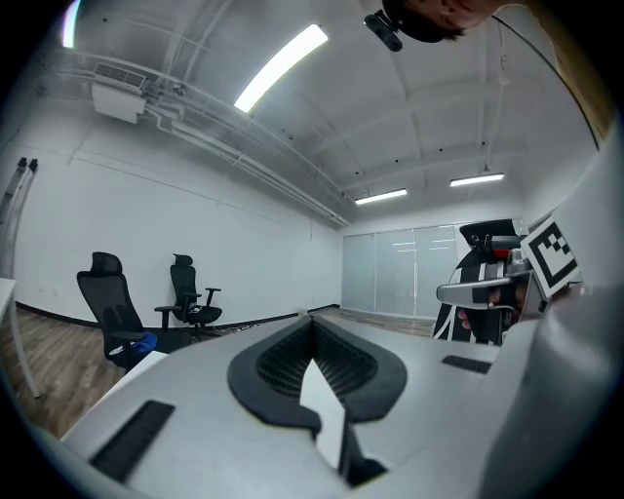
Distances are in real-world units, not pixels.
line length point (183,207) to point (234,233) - 0.92 metres
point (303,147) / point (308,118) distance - 0.76 metres
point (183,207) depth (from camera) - 1.74 metres
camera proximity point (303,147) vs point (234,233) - Point (234,233)
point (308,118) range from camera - 2.24 metres
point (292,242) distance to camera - 3.45 metres
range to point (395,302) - 3.54 metres
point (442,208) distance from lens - 3.15 metres
